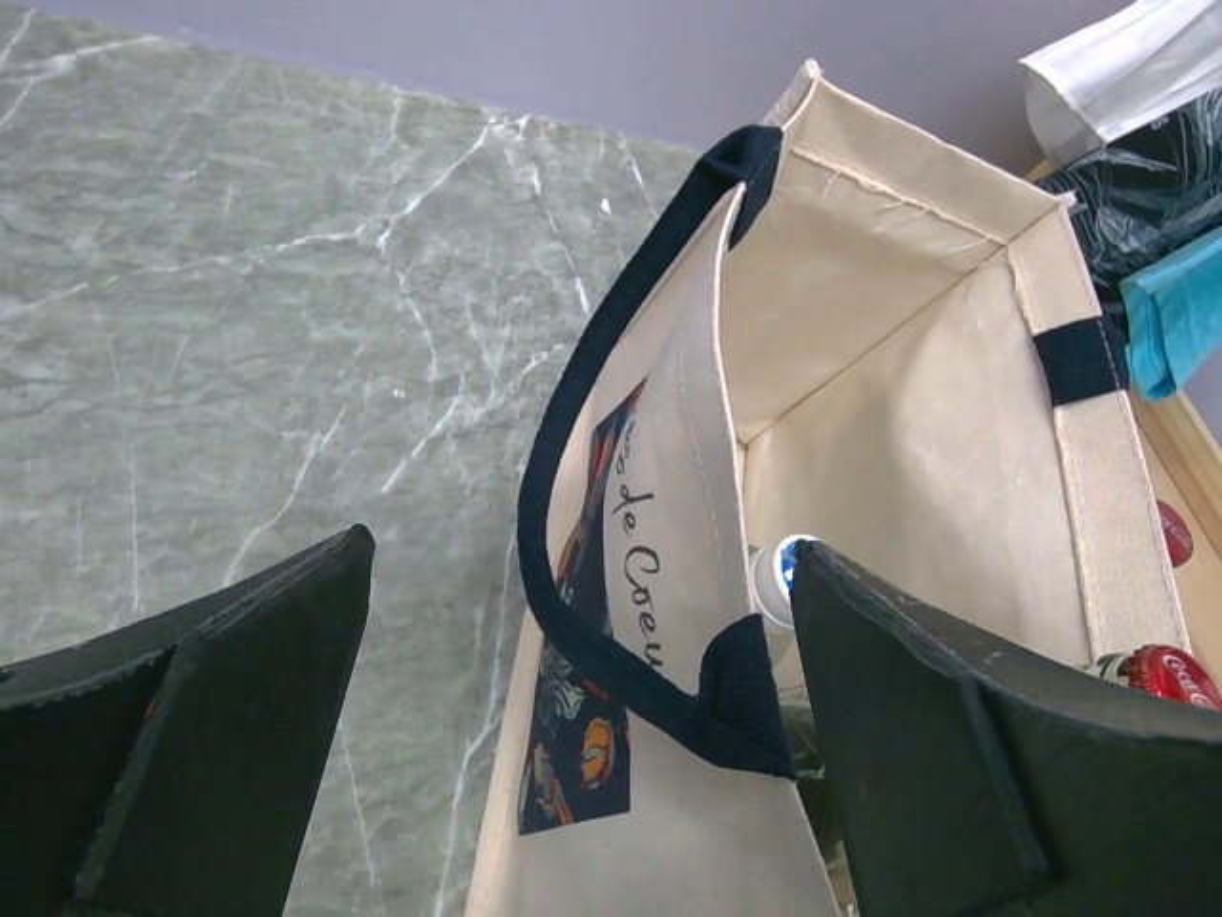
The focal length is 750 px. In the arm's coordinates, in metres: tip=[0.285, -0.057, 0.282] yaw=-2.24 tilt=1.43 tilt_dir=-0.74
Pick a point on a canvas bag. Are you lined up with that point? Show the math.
Canvas bag: at (846, 348)
Where the gripper would land if lowered vertically: (381, 755)
Gap right in the image ≈ 0.209 m
Gap up in the image ≈ 0.216 m
Image right, in the arm's axes = (cos(yaw), sin(yaw)) = (cos(-2.24), sin(-2.24)) = (-0.620, -0.784)
Image up, in the arm's axes = (-sin(yaw), cos(yaw)) = (0.784, -0.620)
Move = gap right × image right + gap up × image up = 0.209 × (-0.620, -0.784) + 0.216 × (0.784, -0.620) = (0.040, -0.298) m
Target = tip + move = (0.285, -0.057) + (0.040, -0.298) = (0.325, -0.355) m
Length of the move = √(0.040² + (-0.298)²) = 0.301 m
Lined up (within 0.02 m)? 0.301 ≥ 0.02, so no
